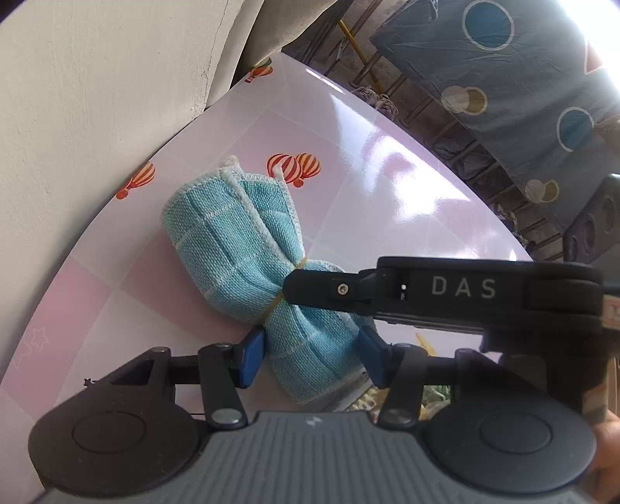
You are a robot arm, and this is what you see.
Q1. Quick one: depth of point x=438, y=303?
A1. 8.5 cm

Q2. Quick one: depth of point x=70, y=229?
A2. 13.4 cm

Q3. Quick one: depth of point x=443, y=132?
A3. 114.3 cm

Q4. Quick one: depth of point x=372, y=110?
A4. 31.0 cm

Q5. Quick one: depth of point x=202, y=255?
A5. 13.1 cm

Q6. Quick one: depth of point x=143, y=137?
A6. 16.9 cm

